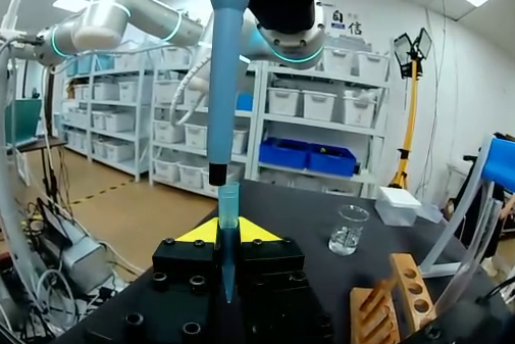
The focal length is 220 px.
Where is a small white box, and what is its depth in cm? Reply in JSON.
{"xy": [282, 99], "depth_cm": 181.6}
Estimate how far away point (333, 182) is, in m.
2.024
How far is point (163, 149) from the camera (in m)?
2.631
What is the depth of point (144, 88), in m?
2.407
